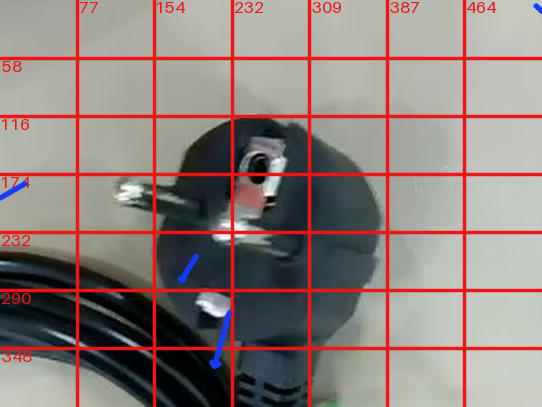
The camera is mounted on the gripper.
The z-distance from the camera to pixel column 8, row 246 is 13.6cm.
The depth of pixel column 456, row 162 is 13.5cm.
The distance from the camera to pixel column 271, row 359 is 11.8cm.
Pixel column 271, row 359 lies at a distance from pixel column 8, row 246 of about 6.4cm.
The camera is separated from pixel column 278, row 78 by 13.0cm.
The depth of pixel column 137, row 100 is 12.9cm.
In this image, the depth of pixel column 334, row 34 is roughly 12.8cm.
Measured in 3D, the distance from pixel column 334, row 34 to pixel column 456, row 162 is 3.7cm.
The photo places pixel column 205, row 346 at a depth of 13.7cm.
